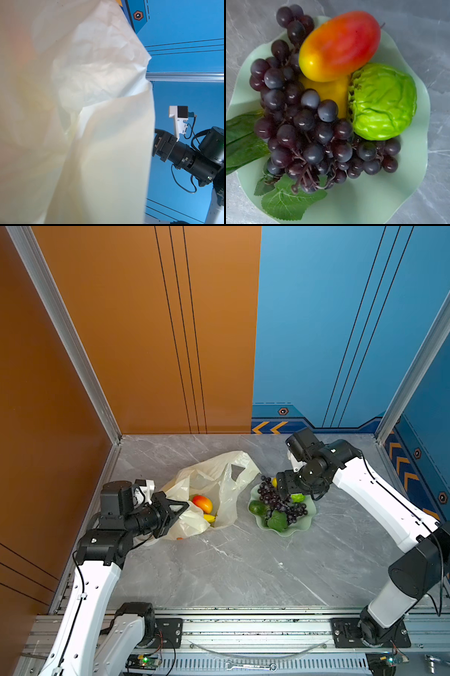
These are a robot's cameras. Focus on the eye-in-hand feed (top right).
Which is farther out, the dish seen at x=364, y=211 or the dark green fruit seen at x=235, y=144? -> The dish.
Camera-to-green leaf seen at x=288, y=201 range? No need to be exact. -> 229 millimeters.
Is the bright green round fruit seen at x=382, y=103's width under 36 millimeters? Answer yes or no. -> No.
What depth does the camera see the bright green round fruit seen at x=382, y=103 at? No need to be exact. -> 181 millimeters.
